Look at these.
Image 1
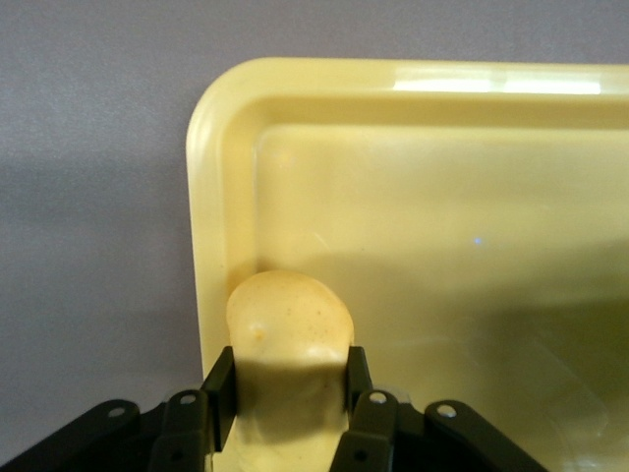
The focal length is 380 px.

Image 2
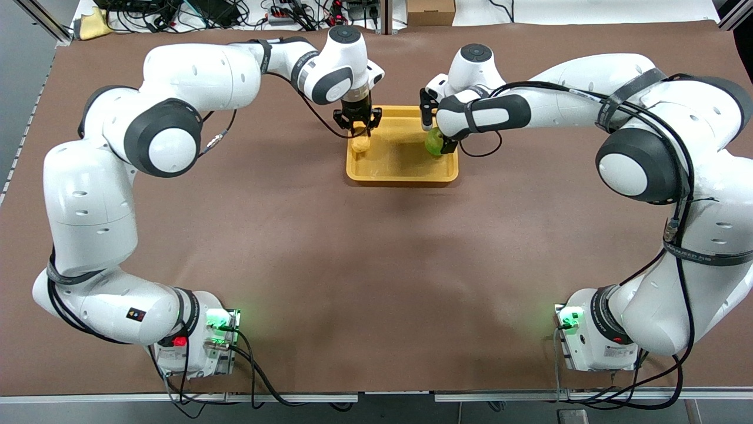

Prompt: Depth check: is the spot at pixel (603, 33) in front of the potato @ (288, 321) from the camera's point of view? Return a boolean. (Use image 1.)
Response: false

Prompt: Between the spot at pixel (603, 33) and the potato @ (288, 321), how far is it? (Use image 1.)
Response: 20.2 centimeters

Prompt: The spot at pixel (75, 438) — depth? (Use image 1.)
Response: 9.7 centimeters

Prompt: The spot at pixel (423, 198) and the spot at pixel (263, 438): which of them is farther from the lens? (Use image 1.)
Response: the spot at pixel (423, 198)

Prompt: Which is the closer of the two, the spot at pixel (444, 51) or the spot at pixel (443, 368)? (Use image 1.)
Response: the spot at pixel (444, 51)

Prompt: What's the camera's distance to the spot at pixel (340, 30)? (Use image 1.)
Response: 17.6 centimeters

